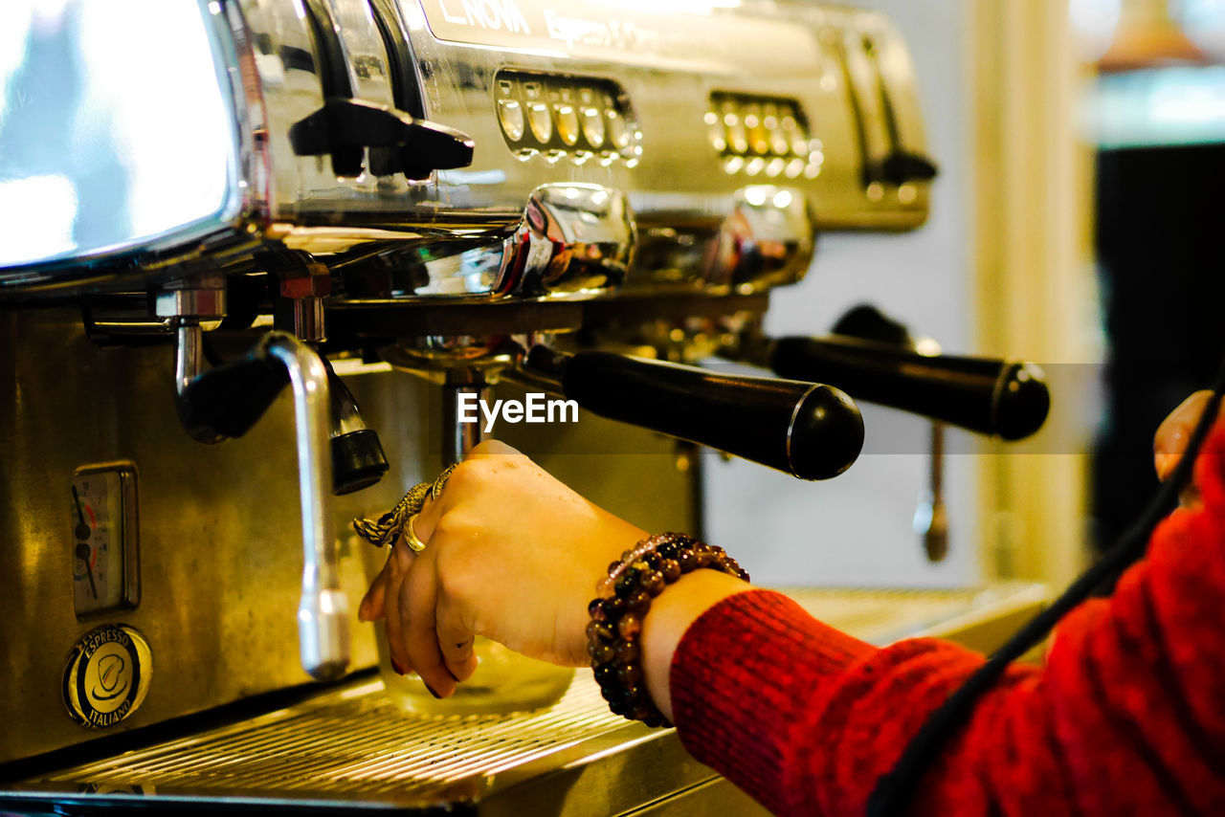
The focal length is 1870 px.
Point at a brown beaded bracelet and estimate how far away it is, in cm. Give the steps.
Position in the image: (631, 611)
Edges: (604, 697), (675, 533)
Apparent span = sqrt((675 - 604)**2 + (697 - 533)**2) = 179 px
Actual span ~ 7.5 cm
Depth = focal length * actual span / apparent span = 1870 * 7.5 / 179 = 78.4 cm
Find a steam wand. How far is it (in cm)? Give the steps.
Position in the image: (233, 418)
Edges: (199, 327), (348, 663)
Apparent span = sqrt((348 - 199)**2 + (663 - 327)**2) = 368 px
Actual span ~ 14.2 cm
Depth = focal length * actual span / apparent span = 1870 * 14.2 / 368 = 72.2 cm
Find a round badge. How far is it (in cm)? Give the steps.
Position in the image: (107, 675)
Edges: (82, 725), (130, 628)
Apparent span = sqrt((130 - 82)**2 + (725 - 628)**2) = 108 px
Actual span ~ 5.2 cm
Depth = focal length * actual span / apparent span = 1870 * 5.2 / 108 = 90.0 cm
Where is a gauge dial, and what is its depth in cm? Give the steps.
Position in the image: (103, 538)
Edges: (101, 611), (103, 467)
Apparent span = sqrt((103 - 101)**2 + (611 - 467)**2) = 144 px
Actual span ~ 6.8 cm
Depth = focal length * actual span / apparent span = 1870 * 6.8 / 144 = 88.3 cm
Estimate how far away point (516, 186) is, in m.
0.85
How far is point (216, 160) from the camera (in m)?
0.73
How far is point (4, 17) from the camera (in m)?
0.79
